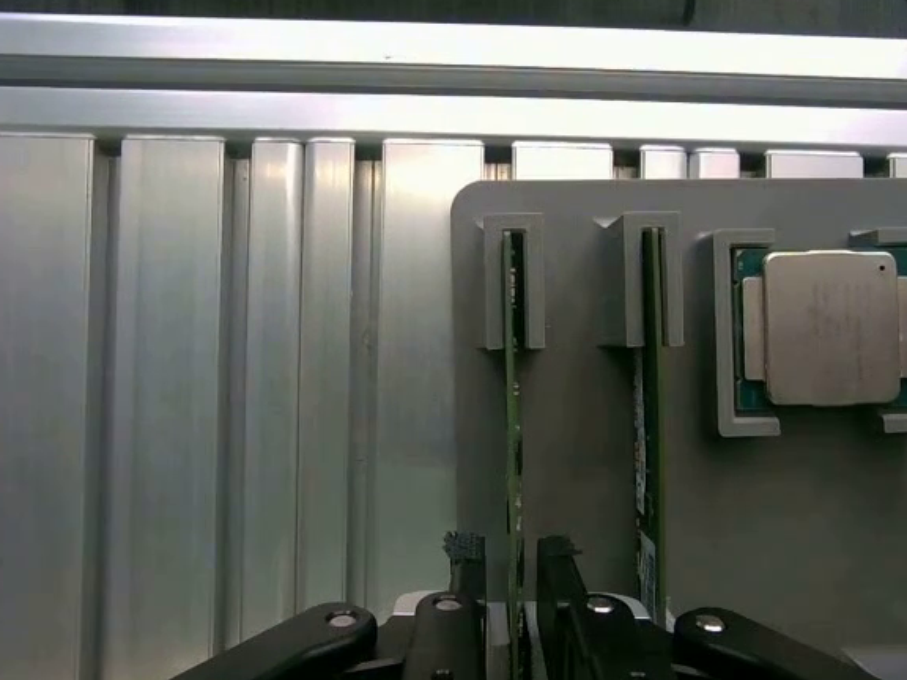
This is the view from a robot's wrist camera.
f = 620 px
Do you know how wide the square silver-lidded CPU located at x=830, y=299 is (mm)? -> 38
